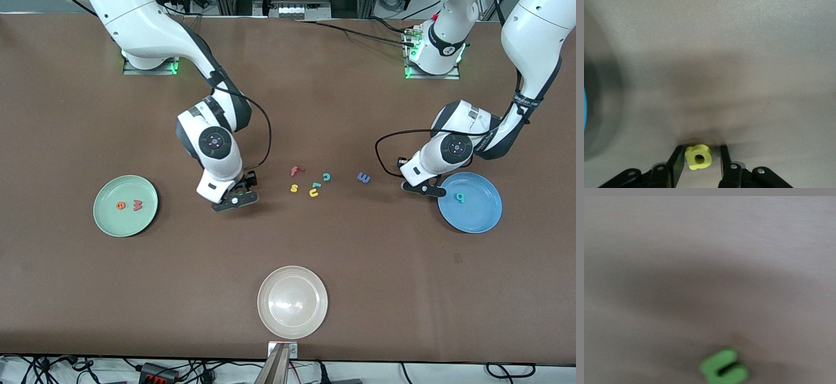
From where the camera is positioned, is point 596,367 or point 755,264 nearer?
point 755,264

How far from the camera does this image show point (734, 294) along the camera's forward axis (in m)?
0.18

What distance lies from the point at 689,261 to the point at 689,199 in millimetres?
38

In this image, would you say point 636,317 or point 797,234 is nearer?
point 797,234

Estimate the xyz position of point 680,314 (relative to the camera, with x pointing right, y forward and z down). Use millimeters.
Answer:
(-19, 189, 16)

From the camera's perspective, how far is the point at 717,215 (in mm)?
177

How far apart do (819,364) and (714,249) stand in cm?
10.5

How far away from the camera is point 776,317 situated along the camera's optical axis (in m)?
0.18

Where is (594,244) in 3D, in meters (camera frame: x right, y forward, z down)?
(-0.071, 0.189, -0.028)

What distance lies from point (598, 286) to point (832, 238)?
6.03 inches

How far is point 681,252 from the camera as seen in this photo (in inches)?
7.21

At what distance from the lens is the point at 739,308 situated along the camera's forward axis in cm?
18.4

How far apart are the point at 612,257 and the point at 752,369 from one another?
11.6 cm

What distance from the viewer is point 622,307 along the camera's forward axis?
0.633 feet

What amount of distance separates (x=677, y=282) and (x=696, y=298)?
0.02 m

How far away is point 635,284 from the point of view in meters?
0.19

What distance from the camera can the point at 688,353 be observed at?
19.2 centimetres

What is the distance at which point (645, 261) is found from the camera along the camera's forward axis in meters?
0.19

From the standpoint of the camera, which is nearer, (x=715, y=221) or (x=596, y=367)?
(x=715, y=221)

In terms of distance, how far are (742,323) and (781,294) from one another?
0.03 metres

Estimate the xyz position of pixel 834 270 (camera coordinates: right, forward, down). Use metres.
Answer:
(0.080, 0.173, -0.013)
